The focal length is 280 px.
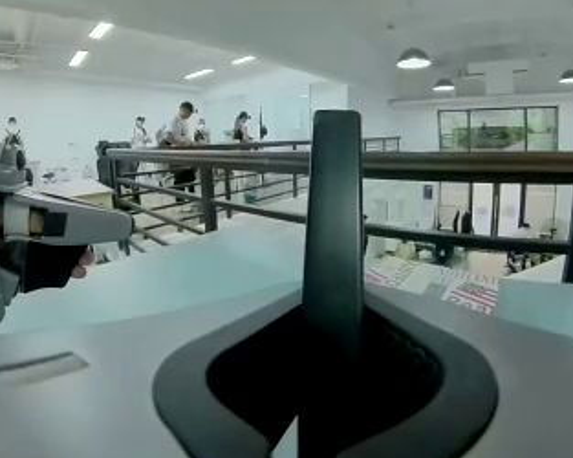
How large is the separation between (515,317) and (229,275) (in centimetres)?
58.6

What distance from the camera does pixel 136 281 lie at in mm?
643

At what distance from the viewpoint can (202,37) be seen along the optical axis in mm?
2611

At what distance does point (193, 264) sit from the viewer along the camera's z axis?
73.6cm

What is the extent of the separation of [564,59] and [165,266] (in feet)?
23.001

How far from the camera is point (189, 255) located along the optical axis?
79.1cm

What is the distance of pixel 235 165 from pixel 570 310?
1105 mm

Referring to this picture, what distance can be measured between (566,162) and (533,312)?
0.342m

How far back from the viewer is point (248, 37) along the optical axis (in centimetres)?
292.7

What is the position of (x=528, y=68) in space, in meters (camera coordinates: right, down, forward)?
(4.958, -3.014, 3.703)

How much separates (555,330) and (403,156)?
0.515 meters

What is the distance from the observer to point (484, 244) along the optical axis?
2.050 ft

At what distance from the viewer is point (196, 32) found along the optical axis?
2.511m

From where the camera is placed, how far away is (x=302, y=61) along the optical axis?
3.792 metres

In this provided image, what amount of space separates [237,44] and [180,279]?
3.276 metres

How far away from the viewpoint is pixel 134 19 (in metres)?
2.038

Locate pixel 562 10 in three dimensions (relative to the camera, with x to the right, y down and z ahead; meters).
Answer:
(4.543, -3.306, 2.197)

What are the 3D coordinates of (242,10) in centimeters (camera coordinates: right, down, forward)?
(-61.4, -245.6, 257.4)
